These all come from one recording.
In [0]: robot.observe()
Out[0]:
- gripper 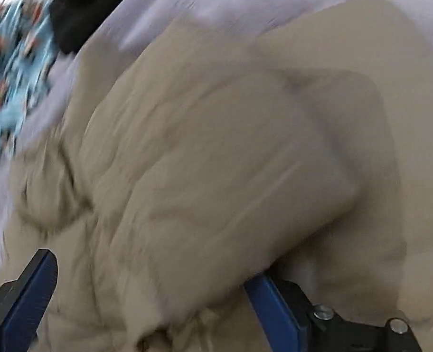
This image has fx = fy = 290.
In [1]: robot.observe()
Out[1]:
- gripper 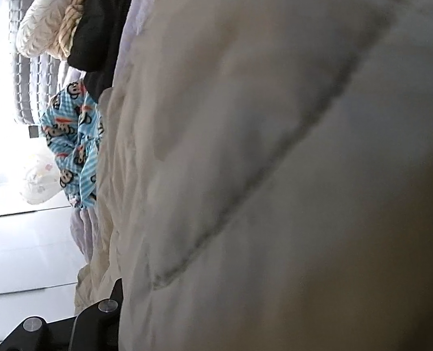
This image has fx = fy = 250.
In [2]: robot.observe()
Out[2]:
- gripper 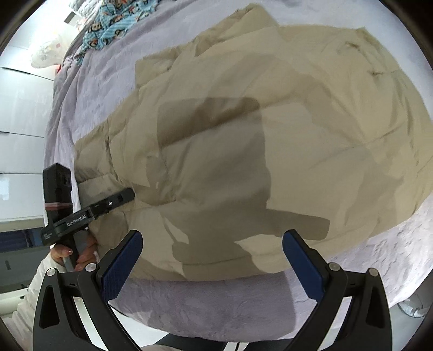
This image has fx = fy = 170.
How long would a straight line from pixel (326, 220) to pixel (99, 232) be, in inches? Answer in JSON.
{"value_in": 11.9}
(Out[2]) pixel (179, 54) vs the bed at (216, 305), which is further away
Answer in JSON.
{"value": "pixel (179, 54)"}
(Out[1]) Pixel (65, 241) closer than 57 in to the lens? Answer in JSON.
{"value": false}
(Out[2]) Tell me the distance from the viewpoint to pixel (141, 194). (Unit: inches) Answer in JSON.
{"value_in": 7.9}
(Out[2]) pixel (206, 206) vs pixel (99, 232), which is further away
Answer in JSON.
{"value": "pixel (99, 232)"}
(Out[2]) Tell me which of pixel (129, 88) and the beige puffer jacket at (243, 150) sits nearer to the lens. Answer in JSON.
{"value": "beige puffer jacket at (243, 150)"}
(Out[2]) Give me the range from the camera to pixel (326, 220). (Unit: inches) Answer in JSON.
{"value_in": 4.9}
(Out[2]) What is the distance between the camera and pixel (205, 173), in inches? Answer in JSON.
{"value_in": 6.7}
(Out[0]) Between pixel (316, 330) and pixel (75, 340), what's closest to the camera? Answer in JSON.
{"value": "pixel (316, 330)"}
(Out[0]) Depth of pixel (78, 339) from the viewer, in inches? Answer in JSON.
{"value_in": 7.6}
